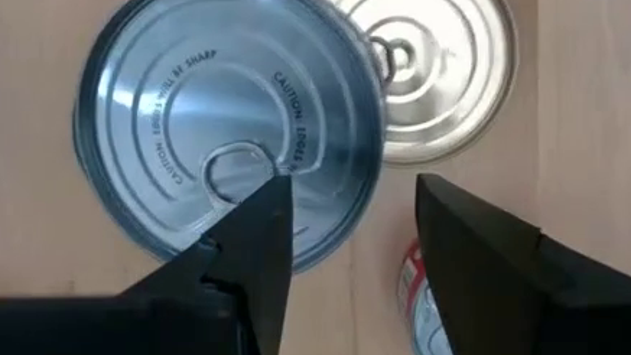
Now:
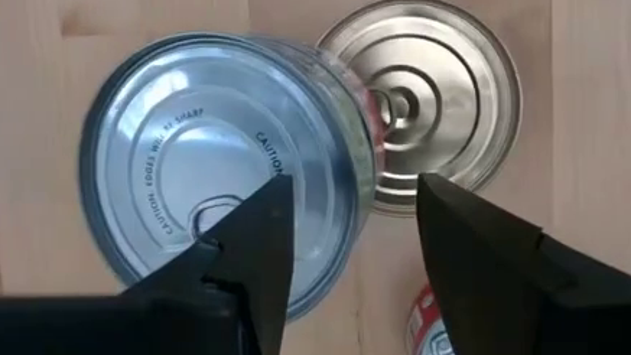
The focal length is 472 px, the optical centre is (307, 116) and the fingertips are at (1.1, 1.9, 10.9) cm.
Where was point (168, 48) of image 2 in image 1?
out of view
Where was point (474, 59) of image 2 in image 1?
[470, 9]
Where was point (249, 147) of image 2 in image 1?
[265, 91]
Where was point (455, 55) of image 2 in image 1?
[452, 5]
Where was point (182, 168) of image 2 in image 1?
[192, 114]
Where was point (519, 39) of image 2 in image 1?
out of view
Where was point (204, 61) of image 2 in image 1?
out of view
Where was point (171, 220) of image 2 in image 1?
[180, 169]
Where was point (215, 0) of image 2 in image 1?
out of view
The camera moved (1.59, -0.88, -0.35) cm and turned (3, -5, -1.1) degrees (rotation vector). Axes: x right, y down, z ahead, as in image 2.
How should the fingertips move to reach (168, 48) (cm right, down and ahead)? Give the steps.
Match in image 1: out of view, so can't triangulate
Estimated depth ~ 12.0 cm
Right of the camera = (x - centre x) * depth / focal length = (168 - 307) * 12.0 / 472 = -3.5 cm
Down from the camera = (y - centre y) * depth / focal length = (48 - 116) * 12.0 / 472 = -1.7 cm
Offset = (right, down, depth) - fingertips = (-3.5, -1.7, 12.0) - (1.1, 1.9, 10.9) = (-4.6, -3.6, 1.1) cm
Between the fingers? no
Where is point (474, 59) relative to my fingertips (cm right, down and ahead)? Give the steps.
Match in image 1: (470, 9)
Lens distortion: small
Without the rotation = (470, 9) rotated by (-3, 5, 1.1) degrees = (518, 35)
Shift in x = 518 - 474 = 44 px
Pixels from centre = 518 - 307 = 211 px
Depth = (focal length * move right - pixels from centre * move ahead) / shift = (472 * 1.59 - 211 * (-0.35)) / 44 = (750.48 - (-73.85)) / 44 = 824.33 / 44 = 18.7 cm
Right of the camera = (x - centre x) * depth / focal length = (474 - 307) * 18.7 / 472 = 6.6 cm
Down from the camera = (y - centre y) * depth / focal length = (59 - 116) * 18.7 / 472 = -2.3 cm
Offset = (right, down, depth) - fingertips = (6.6, -2.3, 18.7) - (1.1, 1.9, 10.9) = (5.5, -4.2, 7.8) cm
Between the fingers? no
